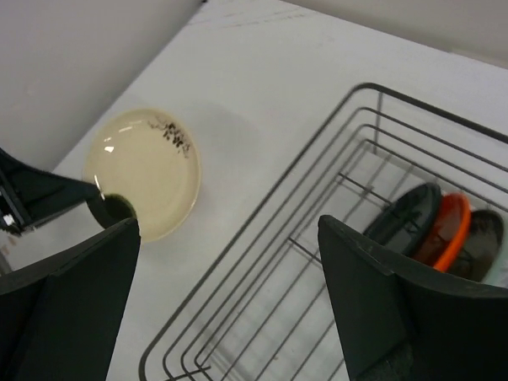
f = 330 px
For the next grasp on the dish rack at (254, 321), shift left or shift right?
Right
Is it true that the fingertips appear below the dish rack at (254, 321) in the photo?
Nope
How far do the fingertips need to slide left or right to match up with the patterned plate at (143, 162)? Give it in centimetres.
Left: 10.1 centimetres
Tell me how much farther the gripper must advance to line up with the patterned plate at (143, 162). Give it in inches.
6.8 inches
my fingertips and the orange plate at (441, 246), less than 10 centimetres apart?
Nope
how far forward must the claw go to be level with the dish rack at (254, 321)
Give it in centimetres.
5.3 centimetres
